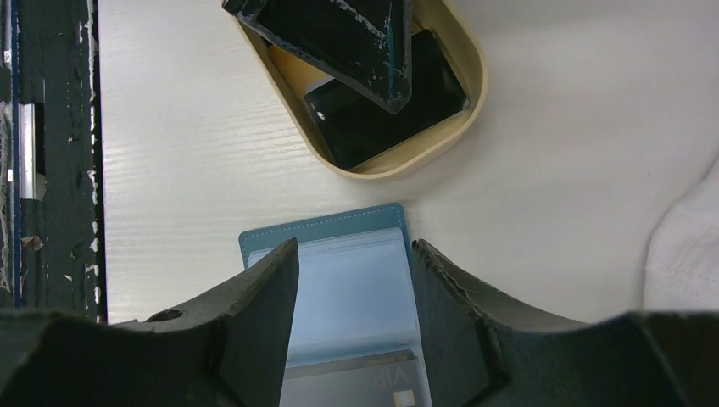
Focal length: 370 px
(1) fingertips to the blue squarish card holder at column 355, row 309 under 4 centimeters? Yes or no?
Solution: No
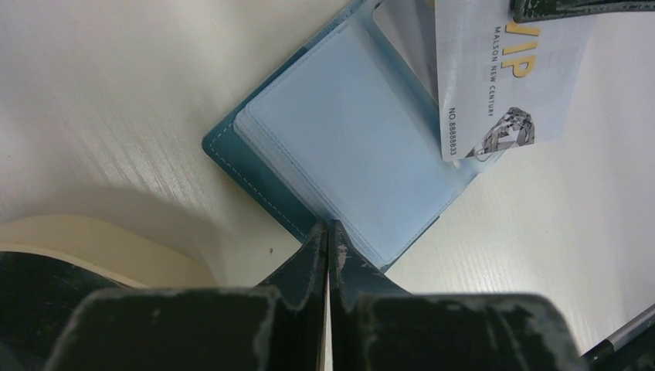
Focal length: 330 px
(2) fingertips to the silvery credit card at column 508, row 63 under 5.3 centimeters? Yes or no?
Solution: No
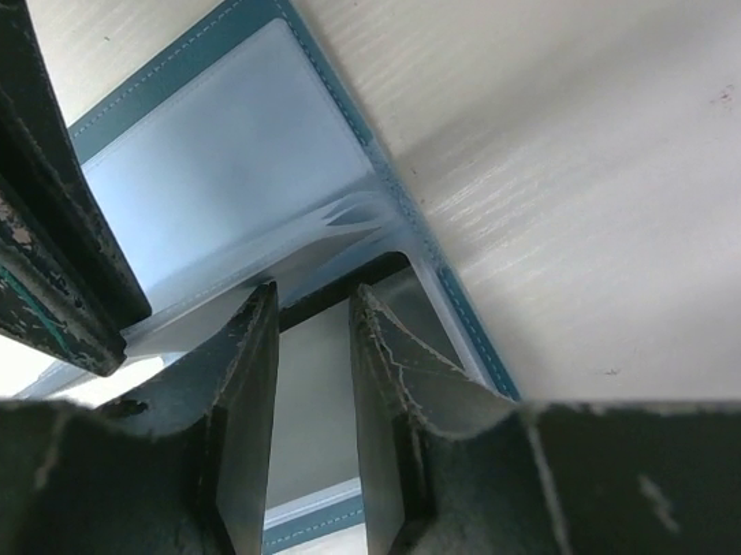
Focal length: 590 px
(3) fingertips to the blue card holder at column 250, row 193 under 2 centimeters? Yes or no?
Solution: No
